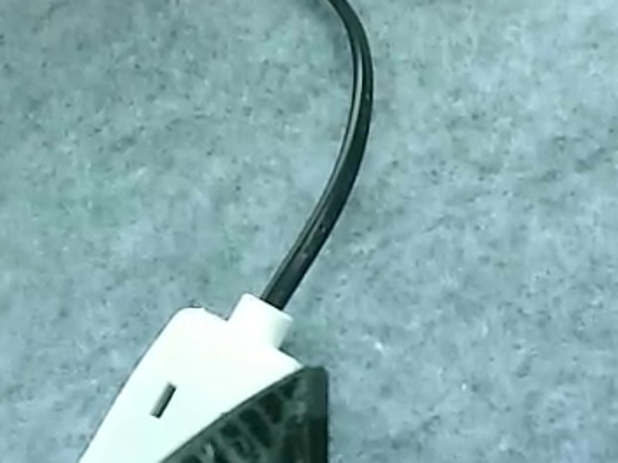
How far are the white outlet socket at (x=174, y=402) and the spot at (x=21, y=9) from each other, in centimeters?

About 15.6 cm.

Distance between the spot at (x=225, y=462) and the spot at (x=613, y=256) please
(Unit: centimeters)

About 8.8 cm.

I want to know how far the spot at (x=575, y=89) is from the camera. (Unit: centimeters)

About 16.6 cm.

